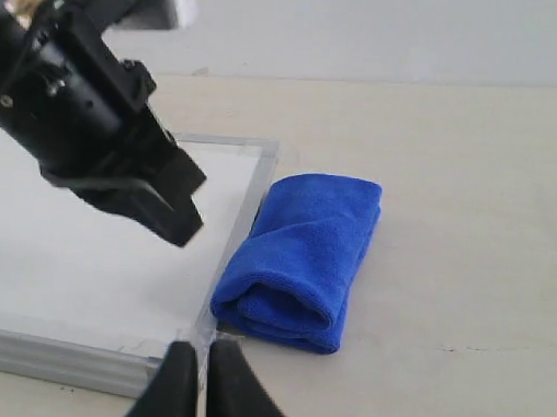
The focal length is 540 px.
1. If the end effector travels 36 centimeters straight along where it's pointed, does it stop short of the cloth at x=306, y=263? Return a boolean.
false
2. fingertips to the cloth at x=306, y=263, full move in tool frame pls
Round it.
right 5 centimeters; down 4 centimeters; forward 15 centimeters
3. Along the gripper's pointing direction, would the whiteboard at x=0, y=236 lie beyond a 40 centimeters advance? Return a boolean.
false
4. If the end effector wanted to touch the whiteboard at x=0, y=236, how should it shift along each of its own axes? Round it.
left 13 centimeters; down 5 centimeters; forward 24 centimeters
